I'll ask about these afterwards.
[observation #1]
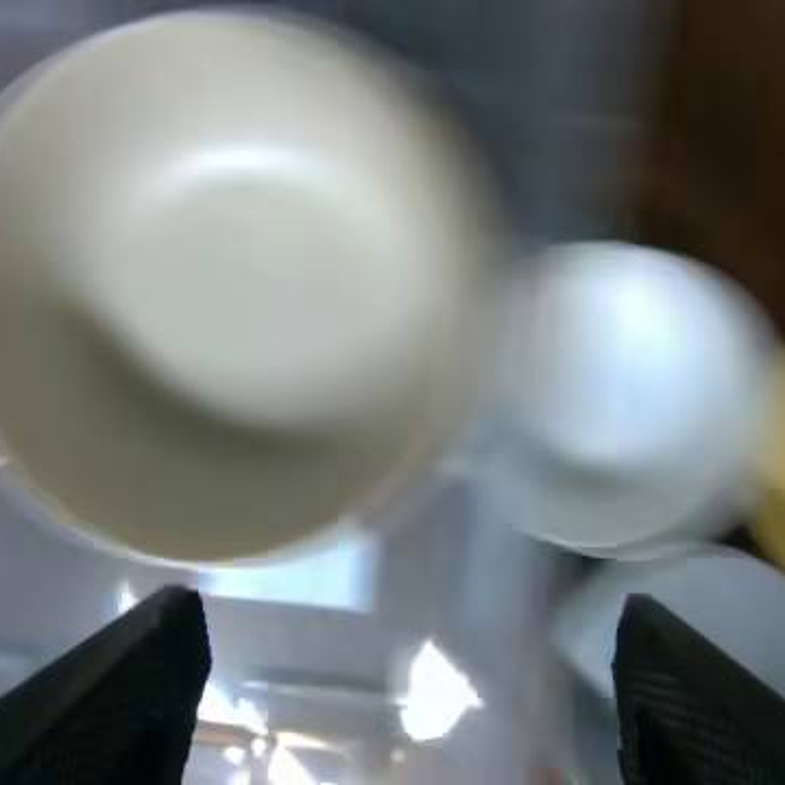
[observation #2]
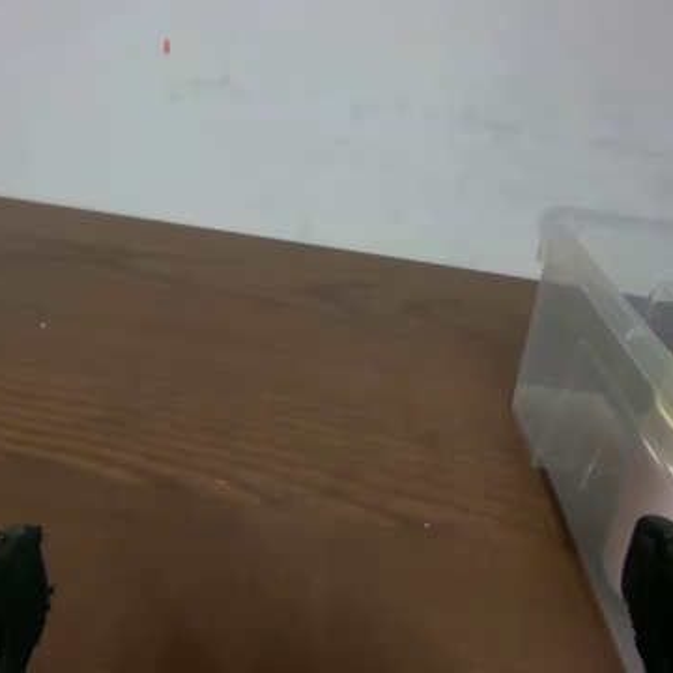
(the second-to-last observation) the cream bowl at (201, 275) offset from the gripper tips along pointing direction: 20.3 centimeters
